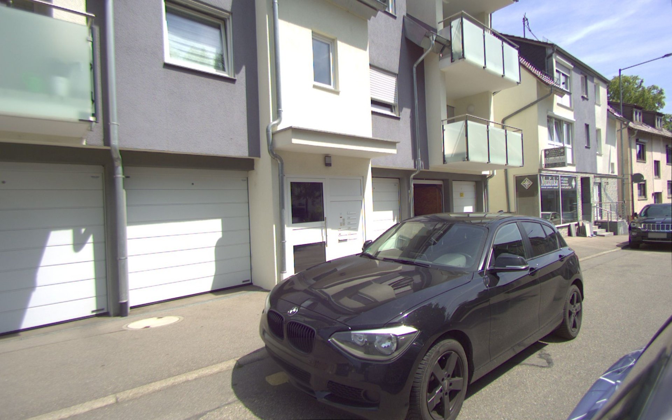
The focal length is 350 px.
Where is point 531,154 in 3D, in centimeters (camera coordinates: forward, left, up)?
(1487, -858, 211)

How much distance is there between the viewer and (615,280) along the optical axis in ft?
23.7

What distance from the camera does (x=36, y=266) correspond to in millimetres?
4894

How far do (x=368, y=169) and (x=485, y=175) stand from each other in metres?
7.47

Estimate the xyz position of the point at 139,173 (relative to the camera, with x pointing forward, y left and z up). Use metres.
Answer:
(5.82, 3.21, 0.53)

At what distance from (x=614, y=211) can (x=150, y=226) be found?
2512cm

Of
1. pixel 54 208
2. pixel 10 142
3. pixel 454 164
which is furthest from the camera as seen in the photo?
pixel 454 164

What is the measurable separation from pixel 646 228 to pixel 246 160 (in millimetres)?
14963

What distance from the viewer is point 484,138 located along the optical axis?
33.4ft

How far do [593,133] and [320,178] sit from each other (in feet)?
61.6

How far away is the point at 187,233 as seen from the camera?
6.30 m

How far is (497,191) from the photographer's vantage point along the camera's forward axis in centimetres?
1429

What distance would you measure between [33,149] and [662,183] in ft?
124

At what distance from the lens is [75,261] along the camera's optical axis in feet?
17.0

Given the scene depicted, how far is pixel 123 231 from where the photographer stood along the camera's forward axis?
525 cm

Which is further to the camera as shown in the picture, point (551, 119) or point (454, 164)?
point (551, 119)

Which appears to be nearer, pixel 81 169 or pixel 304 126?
pixel 81 169

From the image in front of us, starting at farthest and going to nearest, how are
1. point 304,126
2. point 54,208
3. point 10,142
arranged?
point 304,126 → point 54,208 → point 10,142

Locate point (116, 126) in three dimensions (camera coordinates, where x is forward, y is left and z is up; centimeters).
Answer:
(499, 309, 110)

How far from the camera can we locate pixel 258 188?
268 inches

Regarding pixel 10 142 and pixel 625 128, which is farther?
pixel 625 128

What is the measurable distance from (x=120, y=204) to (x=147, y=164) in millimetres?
812

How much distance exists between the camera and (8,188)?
472 centimetres
